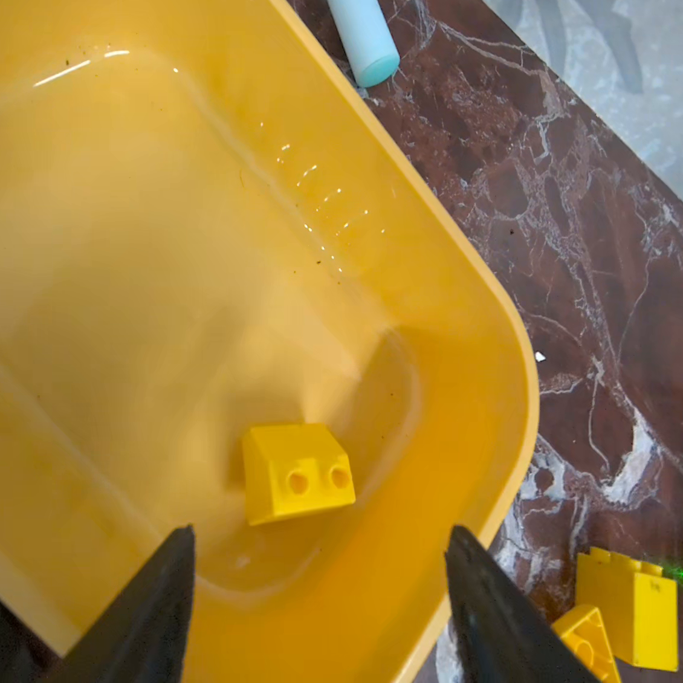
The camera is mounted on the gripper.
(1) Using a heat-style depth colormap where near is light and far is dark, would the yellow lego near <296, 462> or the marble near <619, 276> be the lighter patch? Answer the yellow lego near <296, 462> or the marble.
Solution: the yellow lego
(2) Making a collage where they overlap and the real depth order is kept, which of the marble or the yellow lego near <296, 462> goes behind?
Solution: the marble
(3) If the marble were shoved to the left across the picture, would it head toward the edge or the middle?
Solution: the middle
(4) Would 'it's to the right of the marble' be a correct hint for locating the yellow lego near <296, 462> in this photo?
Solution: no
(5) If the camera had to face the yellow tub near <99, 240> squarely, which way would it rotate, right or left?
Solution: left
